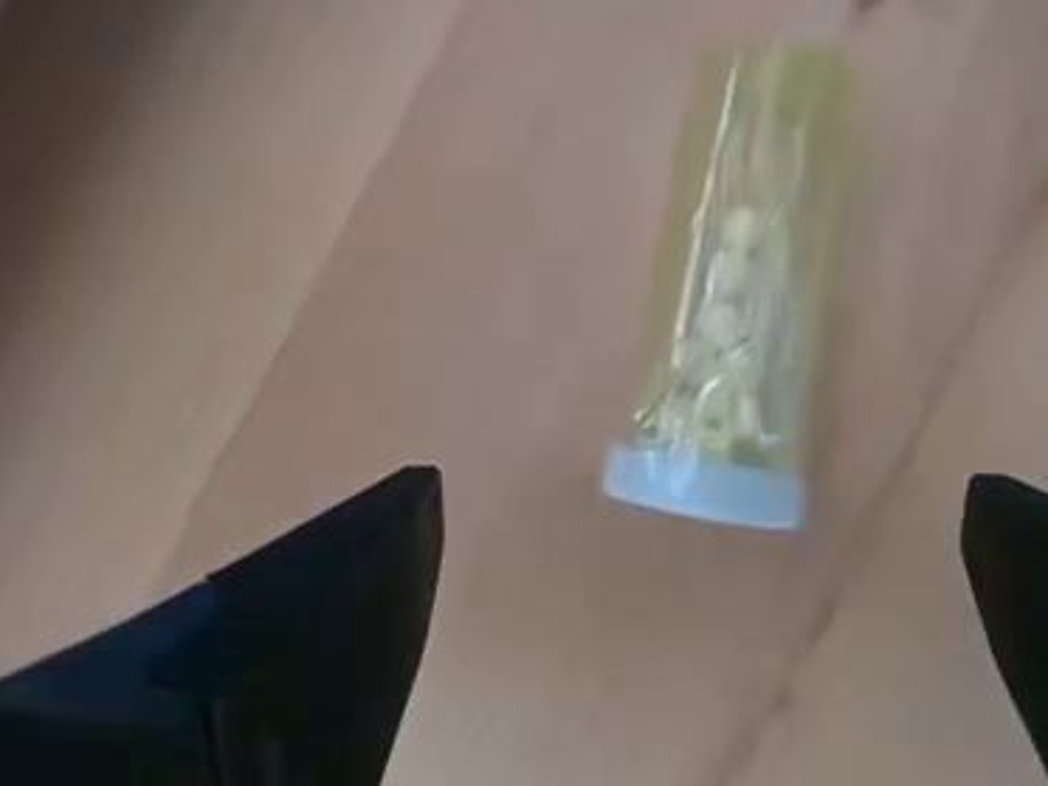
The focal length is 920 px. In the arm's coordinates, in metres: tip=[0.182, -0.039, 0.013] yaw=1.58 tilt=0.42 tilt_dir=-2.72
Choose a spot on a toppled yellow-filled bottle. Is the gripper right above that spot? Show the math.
Toppled yellow-filled bottle: at (711, 457)
Spot straight below the gripper: (728, 472)
Error right in the image ~ -0.002 m
Error up in the image ~ 0.002 m
Image right, in the arm's axes = (cos(yaw), sin(yaw)) = (cos(1.58), sin(1.58)) = (-0.009, 1.000)
Image up, in the arm's axes = (-sin(yaw), cos(yaw)) = (-1.000, -0.009)
Move = error right * image right + error up * image up = -0.002 * (-0.009, 1.000) + 0.002 * (-1.000, -0.009) = (-0.002, -0.002) m
New position = tip + move = (0.182, -0.039) + (-0.002, -0.002) = (0.180, -0.041) m
Length of the move = sqrt((-0.002)**2 + (-0.002)**2) = 0.003 m
Lined up (within 0.02 m)? 0.003 < 0.02, so yes
